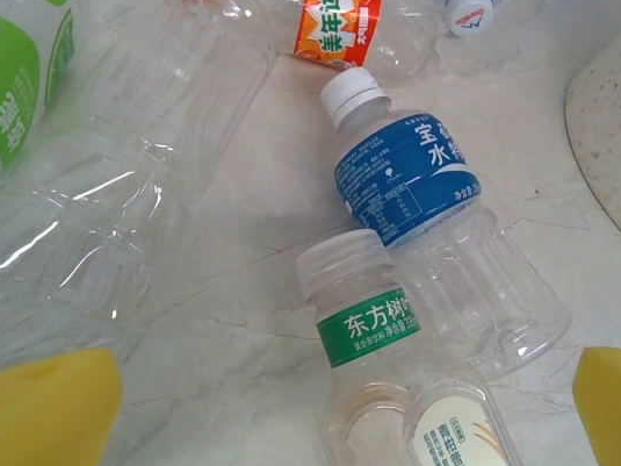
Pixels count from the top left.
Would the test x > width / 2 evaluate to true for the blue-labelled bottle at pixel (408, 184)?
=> yes
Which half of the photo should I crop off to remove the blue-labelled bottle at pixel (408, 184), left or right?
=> right
